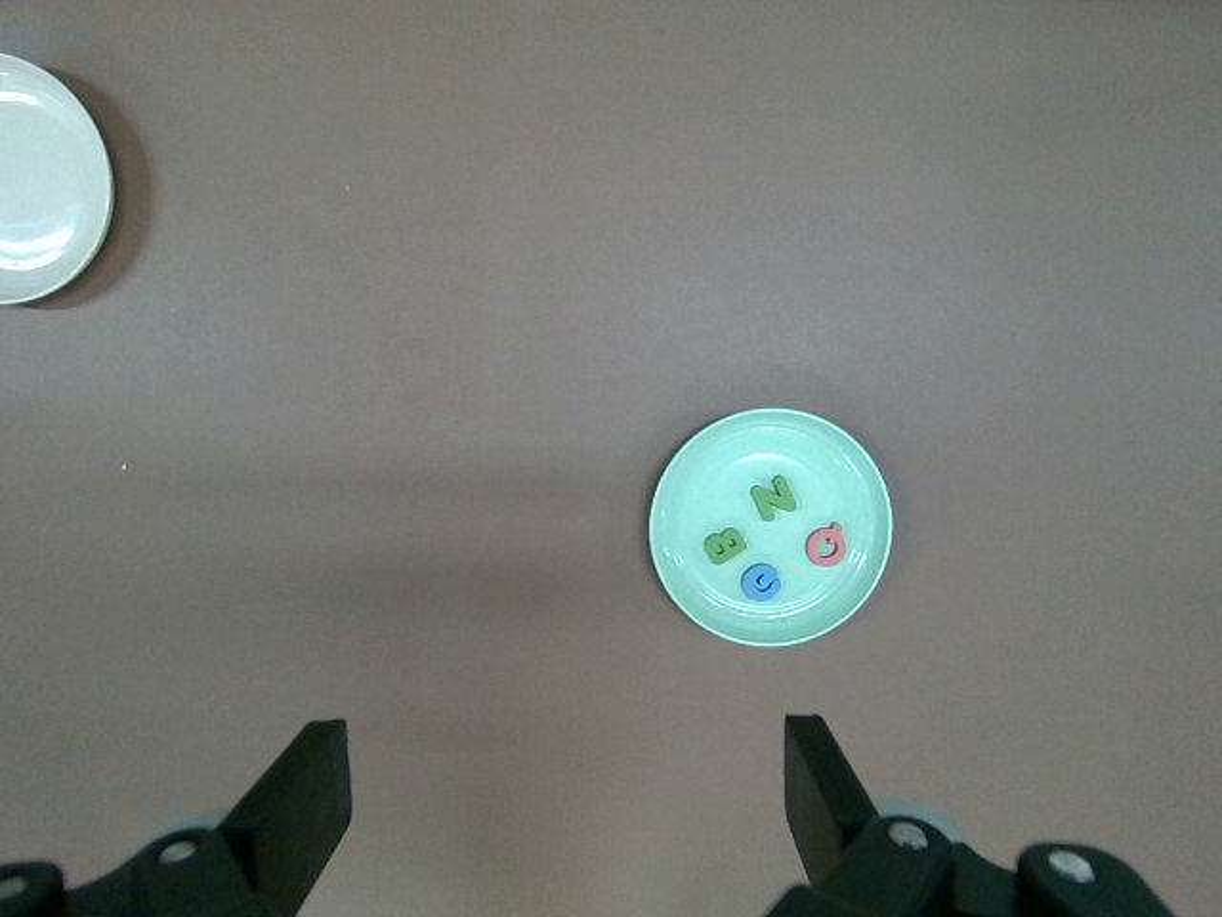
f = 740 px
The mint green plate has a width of 20 centimetres.
